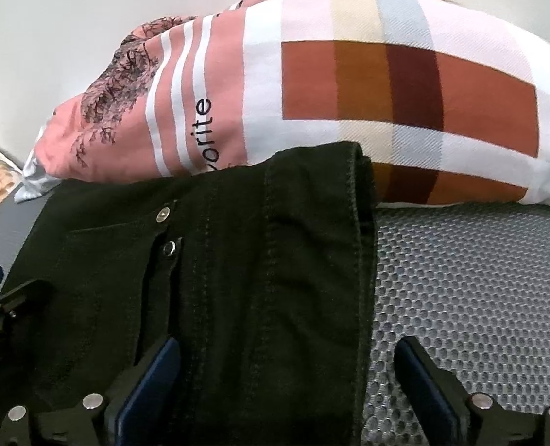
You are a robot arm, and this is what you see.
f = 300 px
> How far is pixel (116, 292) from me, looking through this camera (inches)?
6.0 inches
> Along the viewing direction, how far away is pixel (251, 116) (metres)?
0.188 metres
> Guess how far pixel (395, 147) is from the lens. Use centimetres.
17.6 centimetres
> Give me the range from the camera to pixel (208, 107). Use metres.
0.196 metres
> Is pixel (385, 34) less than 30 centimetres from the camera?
Yep
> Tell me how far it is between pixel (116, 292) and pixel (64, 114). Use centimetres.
32.1 centimetres
